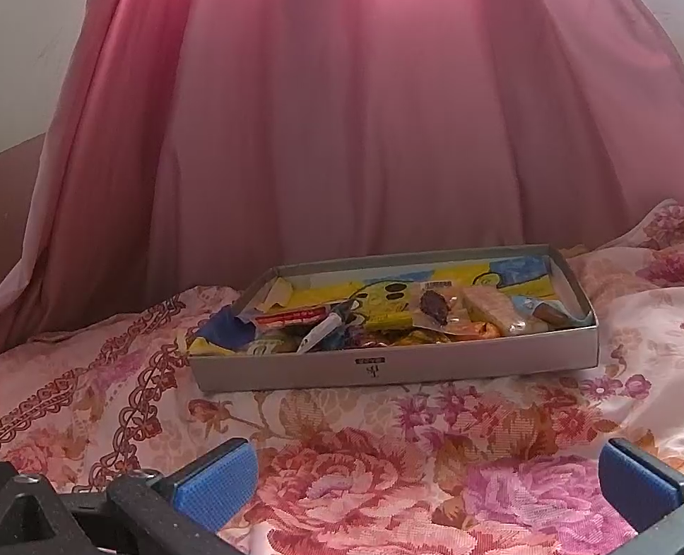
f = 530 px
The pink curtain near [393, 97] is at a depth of seven hundred sixty-five millimetres.
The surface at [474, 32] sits seven hundred millimetres from the camera.
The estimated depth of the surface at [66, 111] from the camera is six hundred thirty-nine millimetres.
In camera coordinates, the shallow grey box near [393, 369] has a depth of four hundred twenty millimetres.
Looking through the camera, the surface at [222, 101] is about seven hundred sixty-one millimetres away.
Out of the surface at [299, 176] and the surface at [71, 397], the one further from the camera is the surface at [299, 176].
